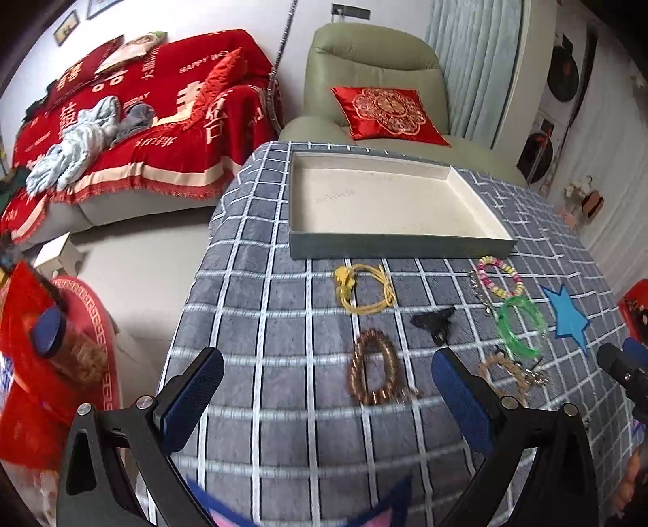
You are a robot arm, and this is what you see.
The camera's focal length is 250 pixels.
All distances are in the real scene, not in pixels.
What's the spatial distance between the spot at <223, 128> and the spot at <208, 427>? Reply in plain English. Measured point to point, the spot at <223, 128> and the spot at <208, 427> are 87.4 cm apart.
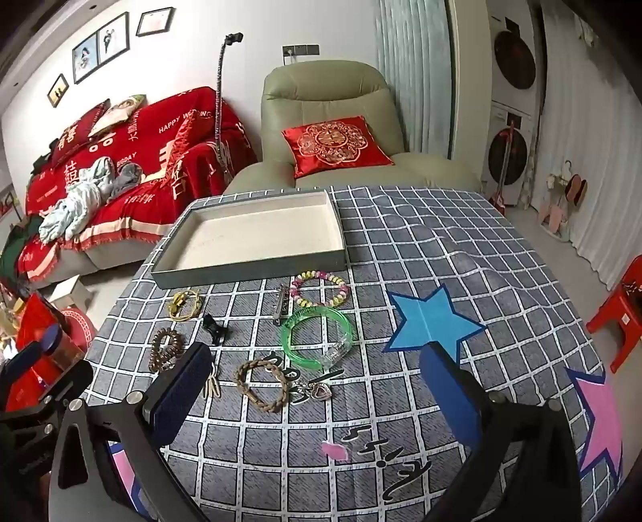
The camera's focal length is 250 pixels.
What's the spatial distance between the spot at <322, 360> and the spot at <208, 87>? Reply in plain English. Measured point to point, the spot at <322, 360> and the spot at <208, 87> are 179.4 cm apart.
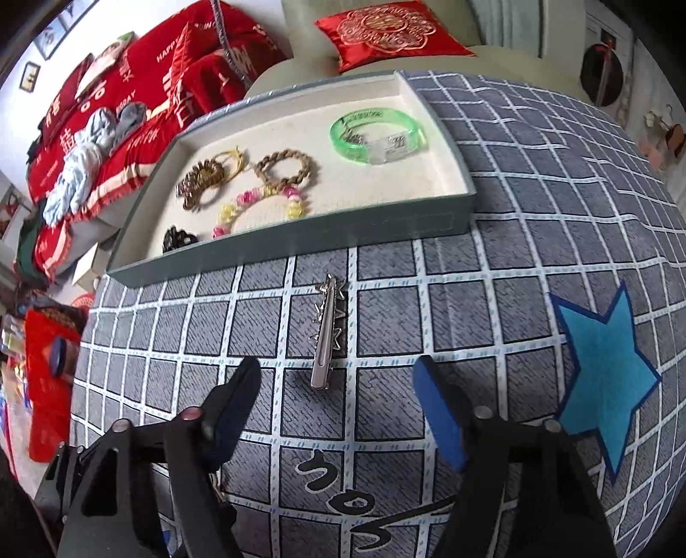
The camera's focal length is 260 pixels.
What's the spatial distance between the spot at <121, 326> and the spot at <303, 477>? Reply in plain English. Measured point to point, the spot at <121, 326> and the spot at <303, 477> are 21.4 cm apart.
